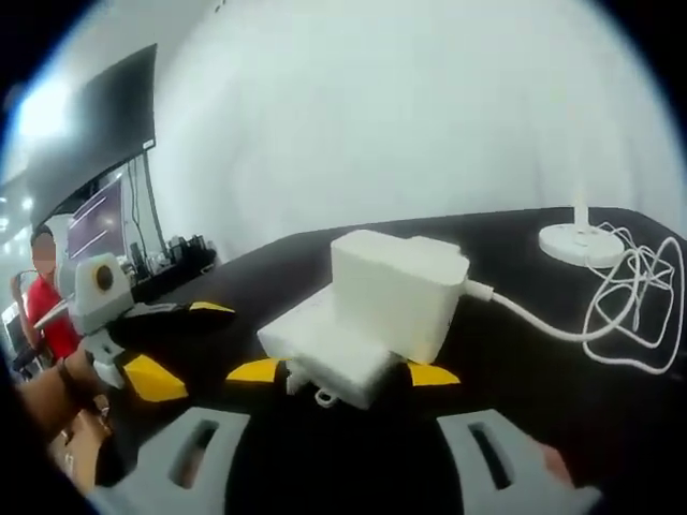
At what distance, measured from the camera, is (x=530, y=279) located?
166mm

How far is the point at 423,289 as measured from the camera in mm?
85

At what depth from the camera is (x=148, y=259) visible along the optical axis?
3.356 feet

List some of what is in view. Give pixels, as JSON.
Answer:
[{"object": "dark screen", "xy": [91, 118]}]

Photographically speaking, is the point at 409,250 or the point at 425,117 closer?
the point at 409,250

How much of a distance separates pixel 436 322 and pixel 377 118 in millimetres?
625

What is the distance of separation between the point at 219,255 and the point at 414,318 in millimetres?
1366

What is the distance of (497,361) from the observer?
0.10m

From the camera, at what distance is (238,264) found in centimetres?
53.5

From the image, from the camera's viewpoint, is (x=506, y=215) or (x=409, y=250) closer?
(x=409, y=250)

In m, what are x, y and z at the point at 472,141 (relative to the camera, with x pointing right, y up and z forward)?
(0.323, 0.301, 0.448)

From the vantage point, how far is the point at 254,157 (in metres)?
0.81

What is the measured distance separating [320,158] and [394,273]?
680 mm

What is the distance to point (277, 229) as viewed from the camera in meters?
0.89

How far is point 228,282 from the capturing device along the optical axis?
1.308 ft

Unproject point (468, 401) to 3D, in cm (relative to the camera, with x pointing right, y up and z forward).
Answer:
(4.6, -5.3, 6.3)

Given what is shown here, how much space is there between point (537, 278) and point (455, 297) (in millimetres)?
167
